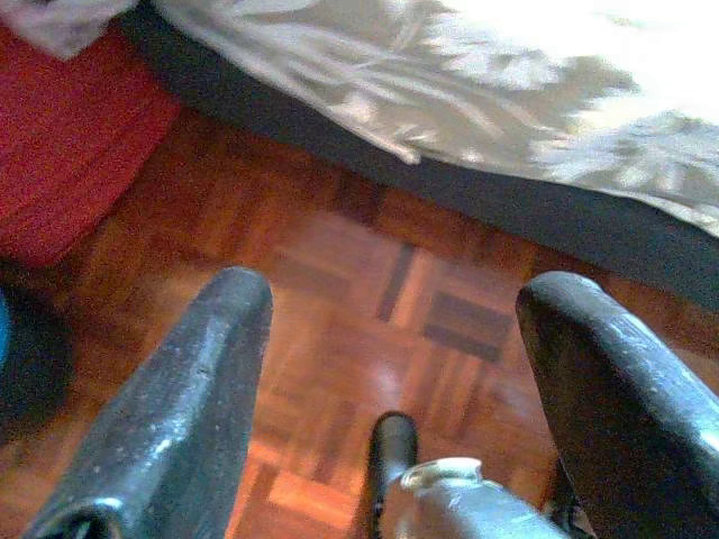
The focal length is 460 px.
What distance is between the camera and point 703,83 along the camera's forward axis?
30.4 centimetres

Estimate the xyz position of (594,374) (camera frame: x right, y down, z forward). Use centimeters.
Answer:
(3.7, 1.7, 7.1)

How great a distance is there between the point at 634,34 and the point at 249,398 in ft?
1.138

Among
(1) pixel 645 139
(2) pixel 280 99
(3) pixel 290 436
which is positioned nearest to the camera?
(1) pixel 645 139

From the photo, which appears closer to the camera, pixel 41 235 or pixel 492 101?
pixel 492 101

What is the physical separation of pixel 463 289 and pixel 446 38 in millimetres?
421

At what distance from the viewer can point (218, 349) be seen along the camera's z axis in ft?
0.218

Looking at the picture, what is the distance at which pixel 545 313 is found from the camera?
89 mm

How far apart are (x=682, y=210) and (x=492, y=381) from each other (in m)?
0.362

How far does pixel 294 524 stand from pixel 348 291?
346mm

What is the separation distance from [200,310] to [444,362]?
630 millimetres

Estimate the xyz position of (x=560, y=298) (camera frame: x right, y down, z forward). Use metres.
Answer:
(0.038, 0.006, 0.086)

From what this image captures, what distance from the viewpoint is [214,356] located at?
65 mm

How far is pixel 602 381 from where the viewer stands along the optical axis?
0.068 meters

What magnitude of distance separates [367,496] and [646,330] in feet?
2.174

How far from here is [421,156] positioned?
45.5 cm

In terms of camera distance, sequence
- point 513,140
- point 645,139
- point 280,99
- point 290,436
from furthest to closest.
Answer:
1. point 290,436
2. point 280,99
3. point 513,140
4. point 645,139

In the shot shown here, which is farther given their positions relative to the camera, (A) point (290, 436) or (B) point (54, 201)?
(A) point (290, 436)

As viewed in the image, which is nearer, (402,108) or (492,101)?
(492,101)

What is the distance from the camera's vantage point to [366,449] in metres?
0.656

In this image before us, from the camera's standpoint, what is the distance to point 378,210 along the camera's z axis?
685 millimetres

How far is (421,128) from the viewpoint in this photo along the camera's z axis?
408 millimetres

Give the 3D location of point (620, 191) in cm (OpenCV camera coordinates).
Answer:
(23.4, -7.0, 40.2)
